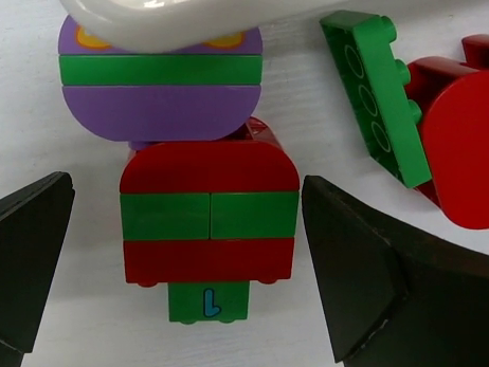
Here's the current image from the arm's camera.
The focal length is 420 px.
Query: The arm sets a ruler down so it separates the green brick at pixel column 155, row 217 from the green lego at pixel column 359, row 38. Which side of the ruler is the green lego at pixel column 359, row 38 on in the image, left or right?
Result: right
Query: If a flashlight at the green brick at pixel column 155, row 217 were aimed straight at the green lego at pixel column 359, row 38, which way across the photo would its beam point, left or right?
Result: right
